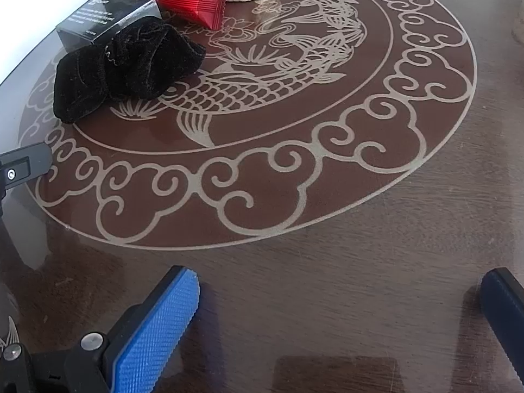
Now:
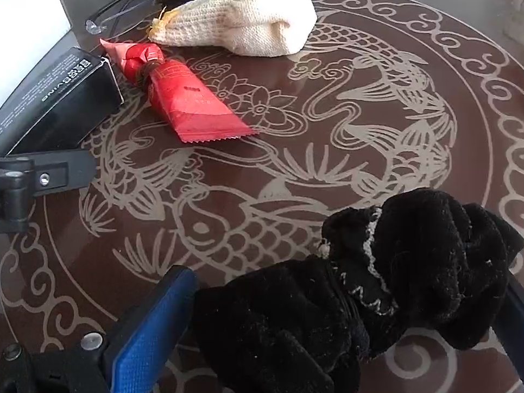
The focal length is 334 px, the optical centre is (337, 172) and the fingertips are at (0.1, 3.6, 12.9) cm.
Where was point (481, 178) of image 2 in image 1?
[373, 63]
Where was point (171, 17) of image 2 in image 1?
out of view
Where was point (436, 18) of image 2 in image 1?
out of view
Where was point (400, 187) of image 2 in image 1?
[308, 65]
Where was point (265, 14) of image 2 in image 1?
out of view
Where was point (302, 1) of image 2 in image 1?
out of view
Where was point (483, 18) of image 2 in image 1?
out of view
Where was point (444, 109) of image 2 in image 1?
[360, 27]
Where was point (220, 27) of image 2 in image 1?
out of view
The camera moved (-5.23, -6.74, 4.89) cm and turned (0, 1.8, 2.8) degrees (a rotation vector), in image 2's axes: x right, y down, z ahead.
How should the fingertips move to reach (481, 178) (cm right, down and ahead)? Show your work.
Same point in image 1: (373, 63)
Lens distortion: small
Without the rotation = (373, 63) rotated by (0, -1.8, -2.8) degrees = (357, 62)
Shift in x = 357 - 481 = -124 px
Pixels from centre = 357 - 337 = 20 px
Depth = (focal length · move right - pixels from centre · move ahead) / shift = (334 · (-5.23) - 20 · 4.89) / (-124) = (-1746.82 - 97.8) / (-124) = -1844.62 / (-124) = 14.9 cm
Right of the camera ≈ 6.8 cm
Down from the camera ≈ 0.3 cm
Offset = (right, down, depth) - fingertips = (6.8, 0.3, 14.9) - (0.1, 3.6, 12.9) = (6.7, -3.3, 2.0) cm
Would closing now pinch that exact spot? no
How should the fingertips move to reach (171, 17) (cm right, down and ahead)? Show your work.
Same point in image 1: out of view, so can't triangulate
Depth ≈ 16.9 cm
Right of the camera ≈ -10.1 cm
Down from the camera ≈ -9.4 cm
Offset = (right, down, depth) - fingertips = (-10.1, -9.4, 16.9) - (0.1, 3.6, 12.9) = (-10.2, -13.0, 4.0) cm
Would closing now pinch that exact spot? no
